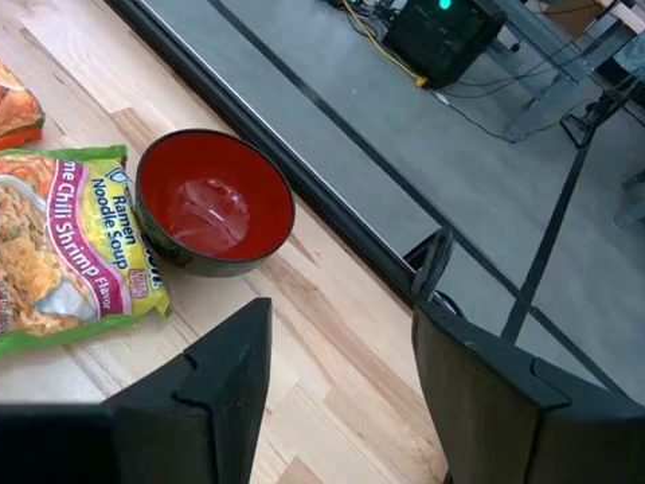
Report the point-to-point distance between the red bowl seen at 214,202 and point 2,453. Give it in centimetres.
30.9
Could you check which is nearer to the camera, the red bowl seen at 214,202 or point 219,123?
red bowl seen at 214,202
Figure out whether point 169,198 or point 561,328 is nearer the camera.
point 169,198
Ranking point 2,453 and point 464,447 by distance from the camera, which comes out farther?
point 464,447
Does point 550,350 sit beyond the 100 centimeters mark from the camera? Write 1 for yes and 0 for no.
1
Straight-line distance, point 464,447 to point 561,328? Give it in centimetres.
230.6
Tell me the distance from the viewpoint to point 518,238. Give it in centimetres.
232.0
